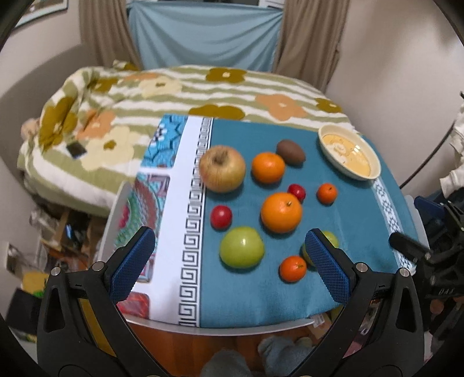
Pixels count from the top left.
[INFO] the round green apple at x=242, y=246 aperture needed: 5.3 centimeters
[INFO] camera-to-blue cloth at x=171, y=33 distance: 108.5 centimeters
[INFO] Euclidean the round green apple at x=242, y=246–the blue cloth at x=171, y=33: 165.9 centimeters
